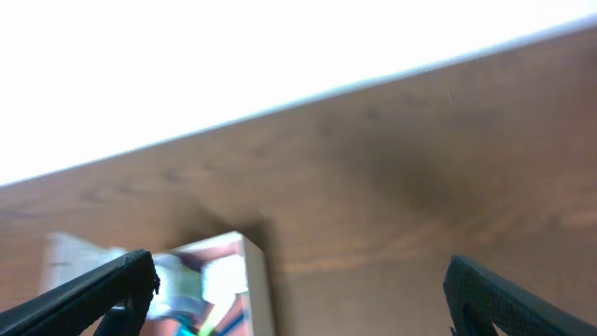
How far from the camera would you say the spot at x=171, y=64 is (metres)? 0.521
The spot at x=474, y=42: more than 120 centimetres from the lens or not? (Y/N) N
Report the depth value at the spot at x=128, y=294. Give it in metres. 0.083
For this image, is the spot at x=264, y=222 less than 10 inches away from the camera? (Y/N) N
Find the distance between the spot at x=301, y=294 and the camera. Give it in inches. 17.3
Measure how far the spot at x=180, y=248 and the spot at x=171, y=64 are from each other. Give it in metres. 0.321
